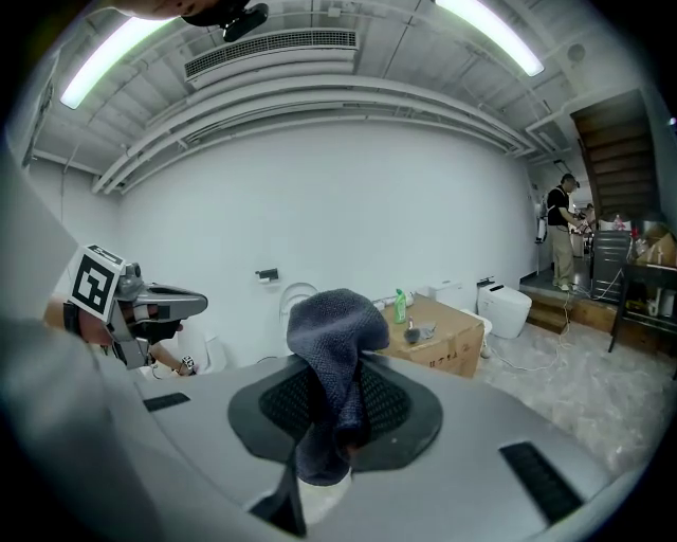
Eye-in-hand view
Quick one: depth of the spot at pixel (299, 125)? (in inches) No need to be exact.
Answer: around 47 in
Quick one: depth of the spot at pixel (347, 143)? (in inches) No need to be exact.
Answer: around 50 in
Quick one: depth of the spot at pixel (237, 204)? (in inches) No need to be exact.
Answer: around 48 in
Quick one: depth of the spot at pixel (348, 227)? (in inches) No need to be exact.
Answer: around 53 in
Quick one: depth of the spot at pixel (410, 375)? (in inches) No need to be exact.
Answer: around 3 in
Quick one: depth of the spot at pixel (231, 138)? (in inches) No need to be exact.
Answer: around 42 in
